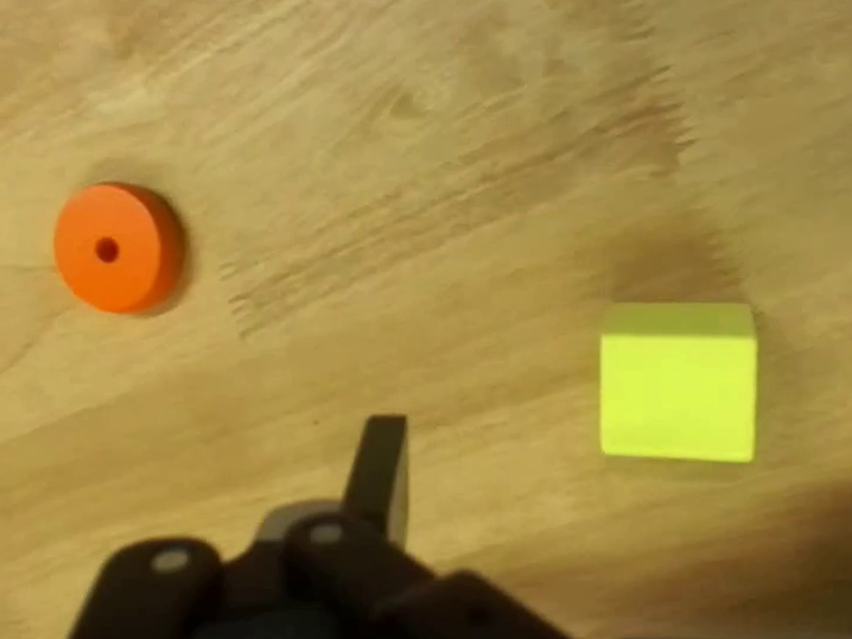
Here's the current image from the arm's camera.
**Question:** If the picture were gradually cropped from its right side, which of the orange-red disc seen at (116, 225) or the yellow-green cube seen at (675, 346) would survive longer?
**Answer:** The orange-red disc

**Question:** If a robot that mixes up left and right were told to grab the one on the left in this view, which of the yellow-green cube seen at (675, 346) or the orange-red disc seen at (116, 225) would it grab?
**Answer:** The yellow-green cube

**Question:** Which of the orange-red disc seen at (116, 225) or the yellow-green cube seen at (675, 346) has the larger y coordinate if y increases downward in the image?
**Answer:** The yellow-green cube

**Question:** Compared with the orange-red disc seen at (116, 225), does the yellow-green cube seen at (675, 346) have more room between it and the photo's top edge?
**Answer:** Yes

